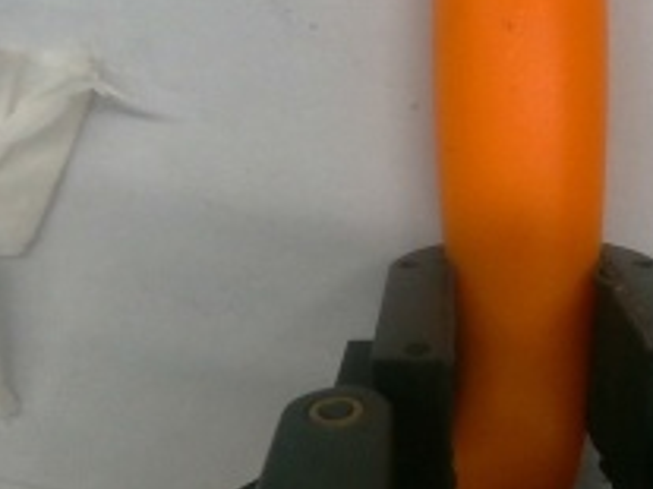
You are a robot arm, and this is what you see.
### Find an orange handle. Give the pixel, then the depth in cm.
(518, 124), 8 cm

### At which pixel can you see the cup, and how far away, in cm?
No cup in view, so I can't say.

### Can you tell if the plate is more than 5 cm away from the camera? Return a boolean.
I don't see any plate in this image.

